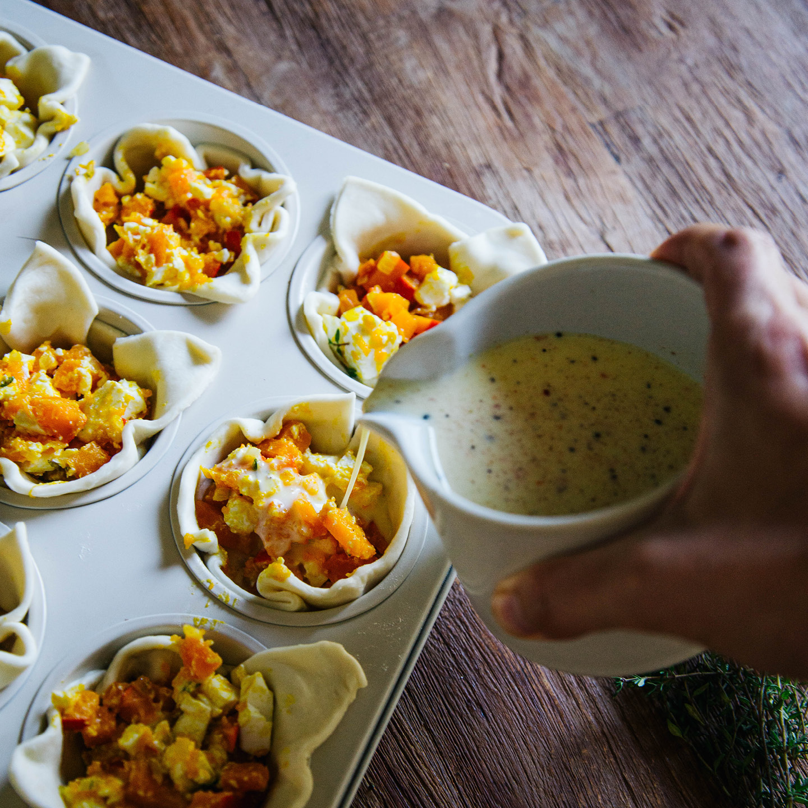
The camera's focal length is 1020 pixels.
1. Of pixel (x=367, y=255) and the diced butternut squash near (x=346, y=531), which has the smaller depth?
the diced butternut squash near (x=346, y=531)
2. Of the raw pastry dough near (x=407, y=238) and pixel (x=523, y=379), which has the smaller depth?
pixel (x=523, y=379)
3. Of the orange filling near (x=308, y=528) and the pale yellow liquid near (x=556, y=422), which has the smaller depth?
the pale yellow liquid
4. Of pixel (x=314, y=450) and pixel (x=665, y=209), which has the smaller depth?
pixel (x=314, y=450)
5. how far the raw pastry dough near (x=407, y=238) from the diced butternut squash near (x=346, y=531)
109 millimetres
